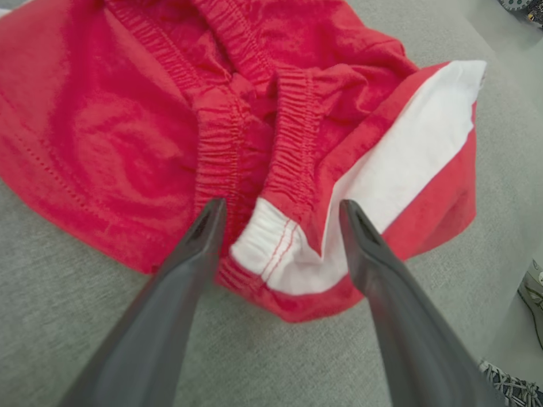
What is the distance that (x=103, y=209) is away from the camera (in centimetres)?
10.7

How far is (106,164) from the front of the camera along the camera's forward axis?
11.0 centimetres

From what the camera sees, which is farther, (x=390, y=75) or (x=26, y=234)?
(x=390, y=75)

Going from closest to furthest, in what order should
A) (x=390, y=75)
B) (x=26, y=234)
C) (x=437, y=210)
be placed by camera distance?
1. (x=26, y=234)
2. (x=437, y=210)
3. (x=390, y=75)

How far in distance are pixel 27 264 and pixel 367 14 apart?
311 mm

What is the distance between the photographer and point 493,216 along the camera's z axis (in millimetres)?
238

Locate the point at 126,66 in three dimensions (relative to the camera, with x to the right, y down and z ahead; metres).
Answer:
(-0.063, -0.060, 0.119)

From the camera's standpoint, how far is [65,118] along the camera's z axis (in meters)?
0.106

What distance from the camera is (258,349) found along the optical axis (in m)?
0.120

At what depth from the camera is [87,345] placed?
96 millimetres

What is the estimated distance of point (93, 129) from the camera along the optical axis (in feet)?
0.366

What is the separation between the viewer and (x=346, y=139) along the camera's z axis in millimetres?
126

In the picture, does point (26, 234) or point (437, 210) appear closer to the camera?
point (26, 234)

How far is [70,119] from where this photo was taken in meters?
0.108

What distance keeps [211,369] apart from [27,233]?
0.084 m

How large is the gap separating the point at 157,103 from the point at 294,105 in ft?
0.199

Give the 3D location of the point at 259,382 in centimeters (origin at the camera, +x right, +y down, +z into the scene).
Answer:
(-0.5, 7.4, 11.8)

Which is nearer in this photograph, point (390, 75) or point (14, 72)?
point (14, 72)

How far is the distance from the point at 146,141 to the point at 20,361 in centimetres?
8.7

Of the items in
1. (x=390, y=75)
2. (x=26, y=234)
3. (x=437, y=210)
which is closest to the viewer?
(x=26, y=234)

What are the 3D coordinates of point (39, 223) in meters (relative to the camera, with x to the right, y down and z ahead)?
(-0.083, 0.007, 0.099)

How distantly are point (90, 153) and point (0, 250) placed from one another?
45mm

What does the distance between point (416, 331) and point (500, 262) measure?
23.0cm
